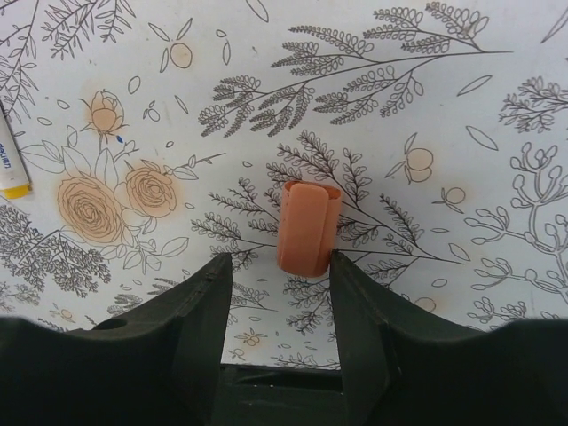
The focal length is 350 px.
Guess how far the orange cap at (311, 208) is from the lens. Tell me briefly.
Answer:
The distance between the lens and the orange cap at (311, 208) is 13.3 centimeters.
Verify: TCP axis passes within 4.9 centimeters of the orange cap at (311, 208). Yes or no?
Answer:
Yes.
